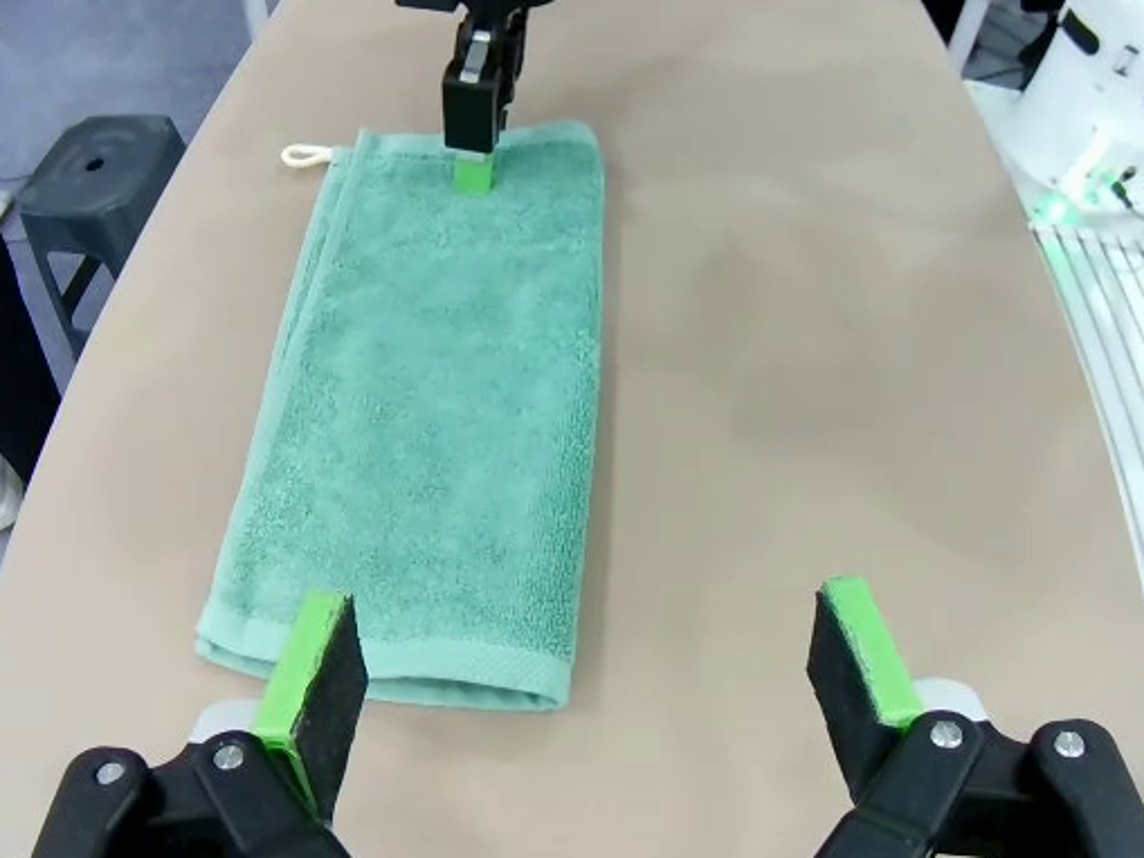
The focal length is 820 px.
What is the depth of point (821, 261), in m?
0.481
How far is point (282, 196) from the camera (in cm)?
49.1
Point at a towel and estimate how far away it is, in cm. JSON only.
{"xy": [443, 439], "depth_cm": 39.1}
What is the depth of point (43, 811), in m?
0.267
